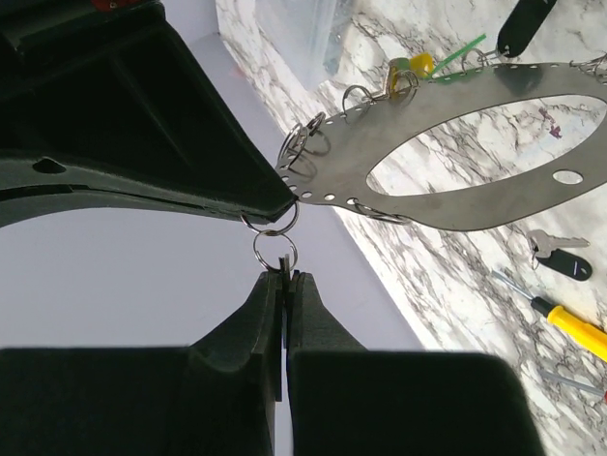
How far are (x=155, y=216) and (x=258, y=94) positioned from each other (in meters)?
0.332

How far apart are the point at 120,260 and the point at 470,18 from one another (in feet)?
2.171

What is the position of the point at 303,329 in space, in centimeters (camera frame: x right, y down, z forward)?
(0.0, 2.3, 8.6)

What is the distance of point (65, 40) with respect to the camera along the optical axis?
4.74 inches

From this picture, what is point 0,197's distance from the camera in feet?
0.430

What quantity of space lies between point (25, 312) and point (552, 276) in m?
0.784

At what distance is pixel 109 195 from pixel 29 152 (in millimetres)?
29

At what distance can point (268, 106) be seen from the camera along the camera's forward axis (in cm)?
79.7

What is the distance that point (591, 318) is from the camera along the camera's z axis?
320mm

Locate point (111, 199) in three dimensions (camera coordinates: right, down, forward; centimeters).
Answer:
(-7.4, -1.1, 14.6)

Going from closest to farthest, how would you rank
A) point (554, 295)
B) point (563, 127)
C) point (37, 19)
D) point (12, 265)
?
point (37, 19)
point (563, 127)
point (554, 295)
point (12, 265)

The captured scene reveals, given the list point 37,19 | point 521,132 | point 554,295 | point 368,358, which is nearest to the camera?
point 368,358

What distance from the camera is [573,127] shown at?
253 millimetres

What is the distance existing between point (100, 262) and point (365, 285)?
1.646 ft

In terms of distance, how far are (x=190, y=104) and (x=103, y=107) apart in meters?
0.030

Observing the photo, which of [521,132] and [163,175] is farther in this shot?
[521,132]

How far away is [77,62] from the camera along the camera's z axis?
12.7cm

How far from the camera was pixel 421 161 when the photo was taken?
42.2cm

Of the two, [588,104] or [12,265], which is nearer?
[588,104]

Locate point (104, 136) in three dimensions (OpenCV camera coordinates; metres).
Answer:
(-0.068, -0.031, 0.131)

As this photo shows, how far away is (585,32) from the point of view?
0.722 feet

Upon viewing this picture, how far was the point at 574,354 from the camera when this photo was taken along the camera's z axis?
1.182ft

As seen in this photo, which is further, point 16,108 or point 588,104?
point 588,104
